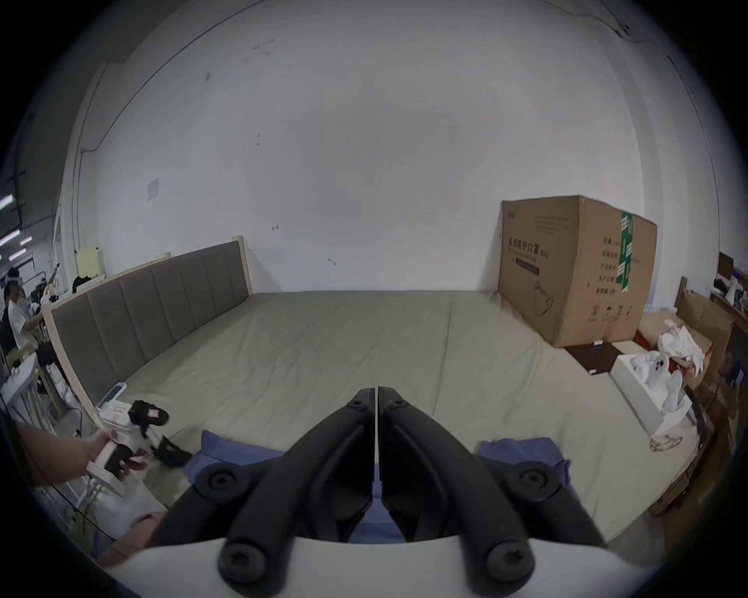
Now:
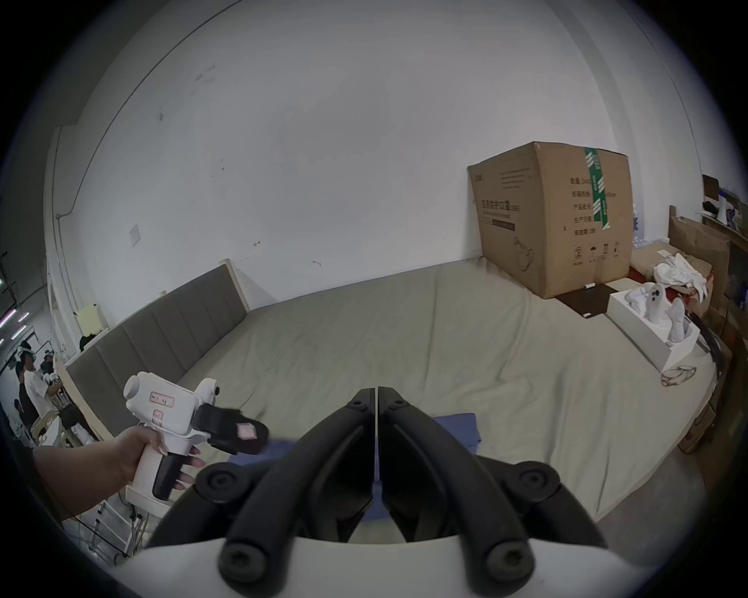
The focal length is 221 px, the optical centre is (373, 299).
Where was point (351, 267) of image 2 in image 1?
[365, 274]
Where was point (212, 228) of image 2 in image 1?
[232, 201]
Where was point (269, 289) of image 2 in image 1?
[276, 276]
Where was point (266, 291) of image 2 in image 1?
[272, 277]
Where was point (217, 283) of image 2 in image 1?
[225, 258]
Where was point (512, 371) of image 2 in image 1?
[518, 415]
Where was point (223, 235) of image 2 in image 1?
[242, 211]
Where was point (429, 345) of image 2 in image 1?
[440, 374]
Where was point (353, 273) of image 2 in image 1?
[366, 280]
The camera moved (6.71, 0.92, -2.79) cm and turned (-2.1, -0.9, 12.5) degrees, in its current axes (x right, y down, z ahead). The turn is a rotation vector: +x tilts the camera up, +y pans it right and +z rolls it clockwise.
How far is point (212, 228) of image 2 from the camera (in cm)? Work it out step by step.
Same point in image 1: (232, 201)
Lens distortion: too large to triangulate
Estimated depth ≈ 115.9 cm
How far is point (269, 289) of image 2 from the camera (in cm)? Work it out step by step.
Same point in image 1: (276, 276)
Lens distortion: too large to triangulate
Estimated depth ≈ 131.3 cm
